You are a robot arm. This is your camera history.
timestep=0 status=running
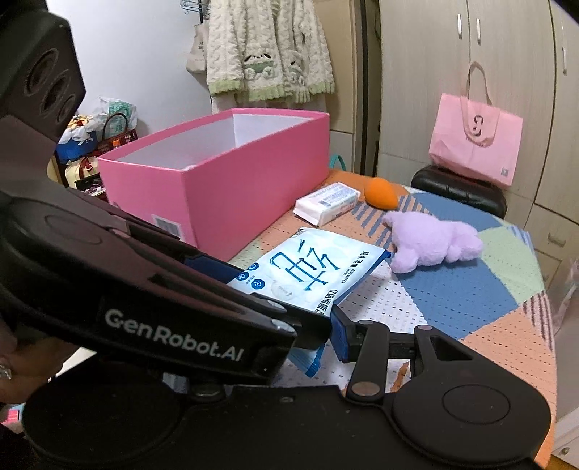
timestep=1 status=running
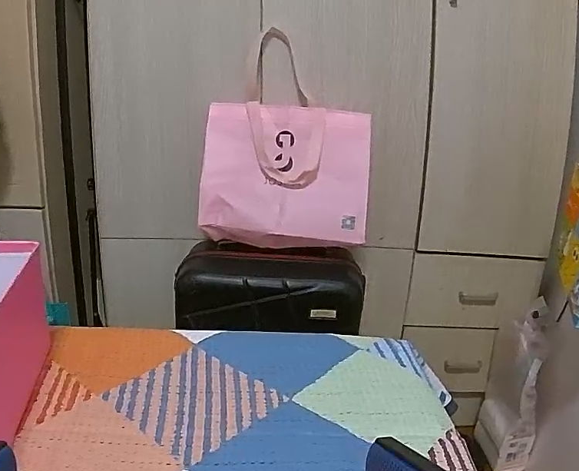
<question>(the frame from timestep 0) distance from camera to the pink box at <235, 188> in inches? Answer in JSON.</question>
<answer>{"result_in": 9.7}</answer>
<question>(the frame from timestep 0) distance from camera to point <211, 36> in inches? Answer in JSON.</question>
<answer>{"result_in": 27.8}</answer>
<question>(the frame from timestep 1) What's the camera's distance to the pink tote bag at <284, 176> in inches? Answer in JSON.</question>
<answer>{"result_in": 41.7}</answer>
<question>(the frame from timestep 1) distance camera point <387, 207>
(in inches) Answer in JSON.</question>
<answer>{"result_in": 47.7}</answer>
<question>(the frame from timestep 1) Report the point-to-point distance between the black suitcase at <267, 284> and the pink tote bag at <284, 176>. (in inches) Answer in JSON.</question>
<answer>{"result_in": 7.9}</answer>
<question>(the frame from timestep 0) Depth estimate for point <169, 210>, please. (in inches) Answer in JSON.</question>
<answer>{"result_in": 8.9}</answer>
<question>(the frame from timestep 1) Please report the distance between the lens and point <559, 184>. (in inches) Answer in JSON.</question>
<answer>{"result_in": 47.7}</answer>
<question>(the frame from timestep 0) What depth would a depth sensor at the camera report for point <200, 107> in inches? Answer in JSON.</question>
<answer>{"result_in": 53.3}</answer>
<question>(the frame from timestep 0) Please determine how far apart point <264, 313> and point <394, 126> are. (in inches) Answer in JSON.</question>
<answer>{"result_in": 42.3}</answer>
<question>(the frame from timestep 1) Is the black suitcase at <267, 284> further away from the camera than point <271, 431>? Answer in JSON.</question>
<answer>{"result": true}</answer>
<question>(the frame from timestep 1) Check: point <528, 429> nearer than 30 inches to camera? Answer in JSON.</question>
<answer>{"result": false}</answer>
